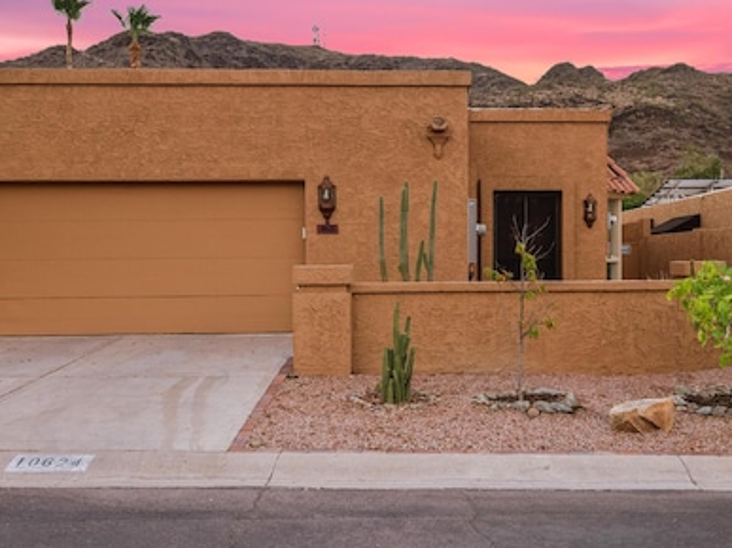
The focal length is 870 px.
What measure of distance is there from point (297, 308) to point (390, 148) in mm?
4779

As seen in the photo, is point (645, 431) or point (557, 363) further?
point (557, 363)

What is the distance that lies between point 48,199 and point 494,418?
30.0 ft

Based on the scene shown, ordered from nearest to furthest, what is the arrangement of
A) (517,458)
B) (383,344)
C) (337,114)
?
(517,458) → (383,344) → (337,114)

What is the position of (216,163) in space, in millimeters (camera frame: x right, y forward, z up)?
(-2455, 14235, 1815)

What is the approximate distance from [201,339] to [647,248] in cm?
1913

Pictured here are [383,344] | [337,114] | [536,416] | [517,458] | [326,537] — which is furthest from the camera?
[337,114]

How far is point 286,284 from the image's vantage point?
14636 millimetres

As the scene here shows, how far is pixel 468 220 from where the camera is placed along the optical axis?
1486 cm

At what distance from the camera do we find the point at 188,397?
941cm

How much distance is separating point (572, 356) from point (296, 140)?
5.95m

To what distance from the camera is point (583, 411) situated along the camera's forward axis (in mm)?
8780

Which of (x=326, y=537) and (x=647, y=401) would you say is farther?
(x=647, y=401)

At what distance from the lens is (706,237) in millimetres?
23990

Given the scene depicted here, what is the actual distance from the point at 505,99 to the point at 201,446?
76.2 m

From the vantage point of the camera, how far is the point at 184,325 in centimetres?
1458

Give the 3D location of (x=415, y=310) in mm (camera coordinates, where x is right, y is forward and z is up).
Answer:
(605, 10909, -457)

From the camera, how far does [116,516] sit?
18.9ft

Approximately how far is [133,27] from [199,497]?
2819 cm

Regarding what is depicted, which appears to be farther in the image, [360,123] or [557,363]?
[360,123]

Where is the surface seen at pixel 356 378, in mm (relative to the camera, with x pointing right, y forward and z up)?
(-118, 10445, -1251)

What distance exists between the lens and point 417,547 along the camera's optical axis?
5238mm

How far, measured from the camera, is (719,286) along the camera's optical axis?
8.40 meters
